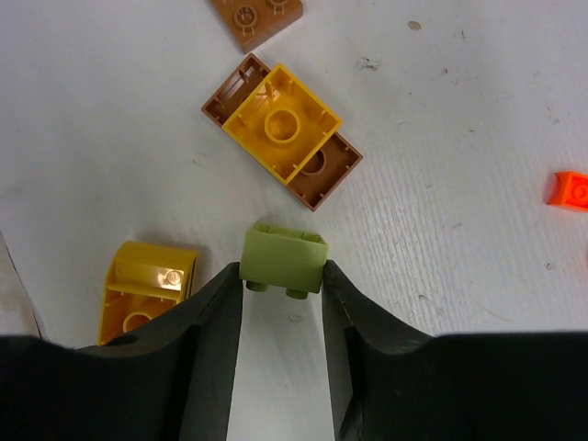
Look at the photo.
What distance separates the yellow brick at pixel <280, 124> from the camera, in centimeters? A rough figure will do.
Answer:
14 cm
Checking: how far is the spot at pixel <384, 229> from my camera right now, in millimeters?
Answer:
168 mm
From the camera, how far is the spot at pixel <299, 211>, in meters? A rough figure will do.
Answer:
0.17 m
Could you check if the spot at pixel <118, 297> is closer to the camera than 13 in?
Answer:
yep
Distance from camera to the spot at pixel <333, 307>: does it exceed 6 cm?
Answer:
yep
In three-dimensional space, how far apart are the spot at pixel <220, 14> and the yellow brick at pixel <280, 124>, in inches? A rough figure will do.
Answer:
2 in
